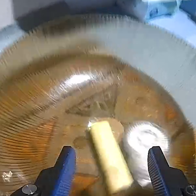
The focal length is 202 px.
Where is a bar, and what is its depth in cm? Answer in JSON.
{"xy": [110, 159], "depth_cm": 19.7}
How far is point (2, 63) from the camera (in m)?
0.184
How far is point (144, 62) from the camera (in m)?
0.289
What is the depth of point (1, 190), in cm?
12.0
